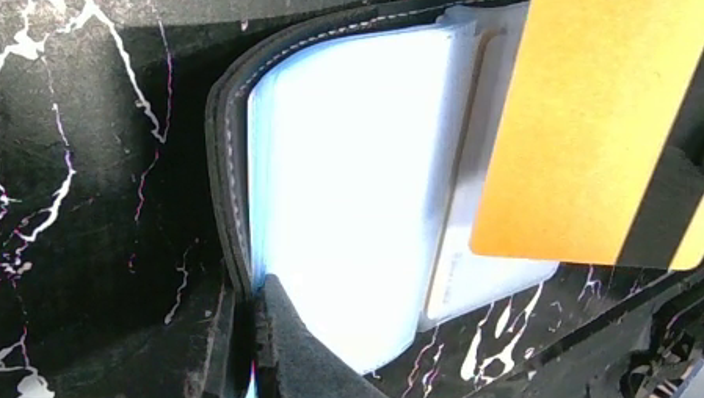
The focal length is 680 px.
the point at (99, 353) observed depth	14 centimetres
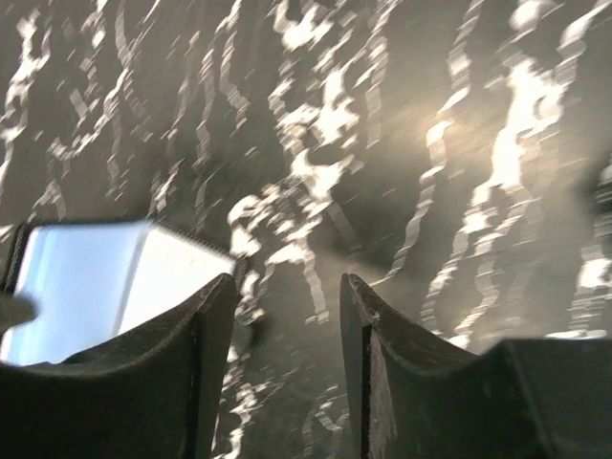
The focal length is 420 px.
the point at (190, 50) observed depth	25 centimetres
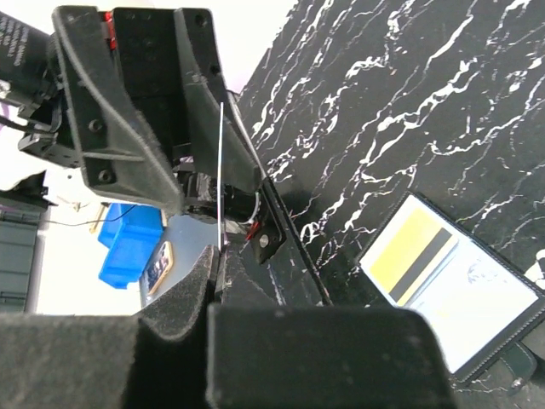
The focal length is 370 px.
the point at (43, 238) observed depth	217 centimetres
